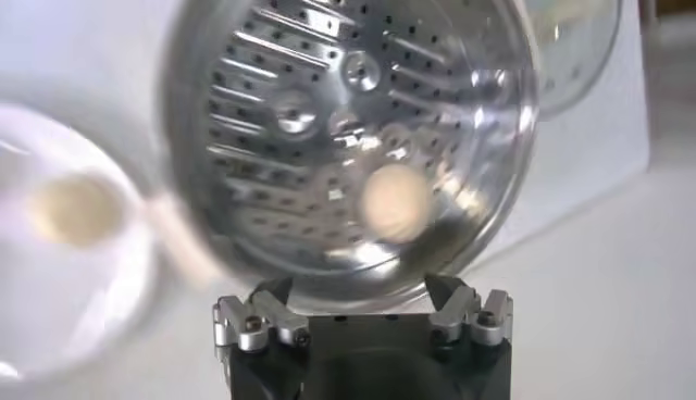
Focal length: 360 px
[request] I'd like the distance from the camera to pixel 186,147.
[1] 23.2 centimeters
[2] 105.3 centimeters
[3] 49.5 centimeters
[reply] 1
[request] I'd like the distance from the camera to pixel 115,278.
[1] 22.5 centimeters
[2] 37.7 centimeters
[reply] 1
[request] I'd like the distance from the camera to pixel 479,17.
[1] 13.0 centimeters
[2] 24.9 centimeters
[reply] 2
[request] I'd like the distance from the camera to pixel 459,169.
[1] 15.7 centimeters
[2] 30.2 centimeters
[reply] 2
[request] I'd like the distance from the camera to pixel 57,259.
[1] 21.2 centimeters
[2] 10.3 centimeters
[3] 43.5 centimeters
[reply] 1
